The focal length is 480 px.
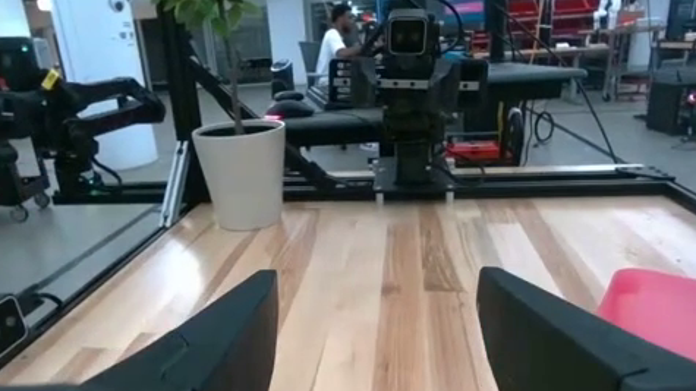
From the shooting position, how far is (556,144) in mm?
4175

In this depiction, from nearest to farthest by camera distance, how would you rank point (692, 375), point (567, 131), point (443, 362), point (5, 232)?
point (692, 375) < point (443, 362) < point (5, 232) < point (567, 131)

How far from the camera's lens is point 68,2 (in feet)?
9.616

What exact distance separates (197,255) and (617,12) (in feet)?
18.713

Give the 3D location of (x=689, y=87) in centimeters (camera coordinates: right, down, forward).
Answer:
(306.5, -97.4, 447.4)

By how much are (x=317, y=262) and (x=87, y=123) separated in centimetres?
45.5

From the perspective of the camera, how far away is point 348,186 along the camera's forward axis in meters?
0.750

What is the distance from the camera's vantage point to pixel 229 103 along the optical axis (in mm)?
707

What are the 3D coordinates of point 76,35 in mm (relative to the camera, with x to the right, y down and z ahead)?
(-1774, -1044, 2995)

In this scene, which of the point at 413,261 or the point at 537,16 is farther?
the point at 537,16

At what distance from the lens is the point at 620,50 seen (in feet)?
16.953

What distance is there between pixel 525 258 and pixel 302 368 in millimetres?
295

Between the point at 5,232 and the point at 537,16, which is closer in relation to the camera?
the point at 5,232

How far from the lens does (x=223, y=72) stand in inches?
26.58

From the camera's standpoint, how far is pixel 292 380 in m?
0.359

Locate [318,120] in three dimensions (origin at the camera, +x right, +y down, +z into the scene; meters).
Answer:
(-0.065, -0.160, 1.024)

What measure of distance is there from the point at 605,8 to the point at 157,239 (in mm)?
5642

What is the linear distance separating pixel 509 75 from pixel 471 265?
2.574 ft

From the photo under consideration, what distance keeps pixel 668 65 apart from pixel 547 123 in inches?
58.28

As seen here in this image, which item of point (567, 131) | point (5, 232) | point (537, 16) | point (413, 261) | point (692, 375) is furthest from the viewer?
point (537, 16)

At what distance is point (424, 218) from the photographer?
0.667m

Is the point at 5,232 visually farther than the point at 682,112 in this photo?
No

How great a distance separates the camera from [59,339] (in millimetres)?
421
